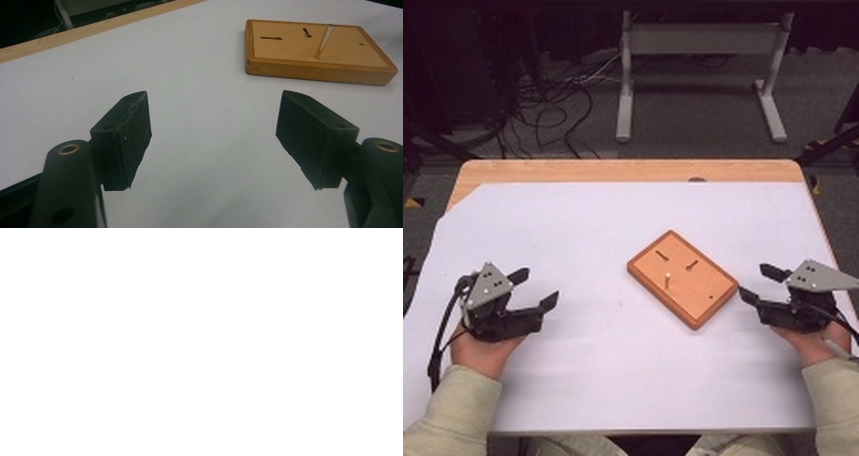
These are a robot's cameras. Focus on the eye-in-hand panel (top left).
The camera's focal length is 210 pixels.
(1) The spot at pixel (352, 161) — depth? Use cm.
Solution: 7.2
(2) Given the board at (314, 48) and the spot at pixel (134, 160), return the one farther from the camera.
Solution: board at (314, 48)
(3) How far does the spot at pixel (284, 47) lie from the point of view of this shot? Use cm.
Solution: 27.3
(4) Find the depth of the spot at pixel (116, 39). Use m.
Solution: 0.334
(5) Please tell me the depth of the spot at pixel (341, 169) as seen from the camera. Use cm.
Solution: 7.8
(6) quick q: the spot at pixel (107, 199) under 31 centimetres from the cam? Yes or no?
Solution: yes
